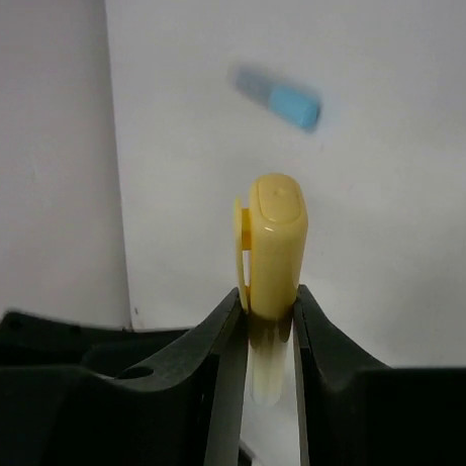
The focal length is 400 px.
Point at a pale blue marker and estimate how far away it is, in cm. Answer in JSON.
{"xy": [278, 98], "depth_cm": 31.2}
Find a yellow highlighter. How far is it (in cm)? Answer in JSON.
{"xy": [276, 240], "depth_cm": 10.0}
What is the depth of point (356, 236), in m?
0.29
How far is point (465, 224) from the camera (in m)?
0.23
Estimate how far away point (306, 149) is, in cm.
31.8
